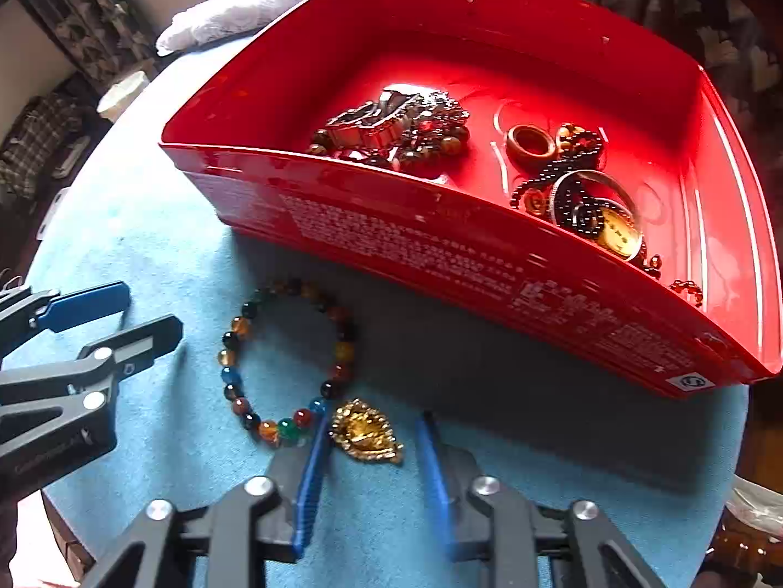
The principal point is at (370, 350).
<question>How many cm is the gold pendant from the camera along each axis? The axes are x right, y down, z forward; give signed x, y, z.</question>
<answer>-0.2, 3.4, 12.3</answer>
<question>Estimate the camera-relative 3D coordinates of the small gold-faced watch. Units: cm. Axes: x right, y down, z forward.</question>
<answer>11.6, -5.2, 12.2</answer>
